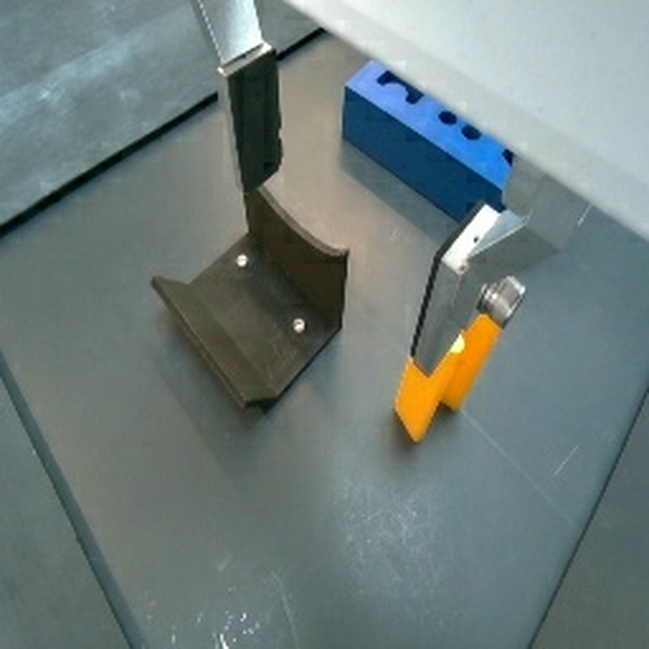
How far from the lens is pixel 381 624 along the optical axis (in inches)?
9.82

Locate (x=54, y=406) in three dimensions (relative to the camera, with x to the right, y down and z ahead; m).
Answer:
(-0.207, 0.049, 0.309)

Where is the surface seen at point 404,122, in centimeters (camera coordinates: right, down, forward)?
(8.7, -15.1, 39.3)

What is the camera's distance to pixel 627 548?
0.247 m

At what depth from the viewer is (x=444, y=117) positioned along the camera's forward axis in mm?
408

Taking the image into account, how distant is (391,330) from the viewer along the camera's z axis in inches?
13.60

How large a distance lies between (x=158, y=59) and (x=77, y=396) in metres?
0.304

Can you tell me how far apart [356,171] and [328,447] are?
0.242 meters

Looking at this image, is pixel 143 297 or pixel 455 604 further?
pixel 143 297

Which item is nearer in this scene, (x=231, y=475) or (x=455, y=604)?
(x=455, y=604)

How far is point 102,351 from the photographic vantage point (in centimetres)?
33.2

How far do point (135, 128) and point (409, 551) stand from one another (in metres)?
0.421

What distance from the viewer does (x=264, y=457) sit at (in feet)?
0.969

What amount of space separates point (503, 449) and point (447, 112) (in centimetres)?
25.7

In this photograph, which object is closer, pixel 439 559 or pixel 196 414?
pixel 439 559

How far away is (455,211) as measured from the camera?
39.9 centimetres

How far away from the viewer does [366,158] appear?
0.445m
